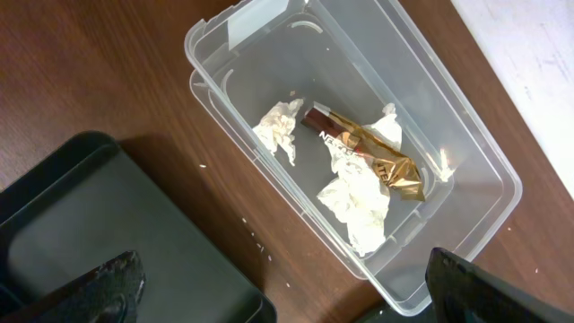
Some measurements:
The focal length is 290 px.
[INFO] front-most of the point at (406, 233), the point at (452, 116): The point at (452, 116)
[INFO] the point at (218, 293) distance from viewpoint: 12.8 inches
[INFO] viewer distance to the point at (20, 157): 11.4 inches
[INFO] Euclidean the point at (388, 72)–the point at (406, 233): 8.1 inches
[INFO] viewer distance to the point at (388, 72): 13.9 inches
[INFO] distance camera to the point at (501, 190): 12.0 inches
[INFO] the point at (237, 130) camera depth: 13.2 inches
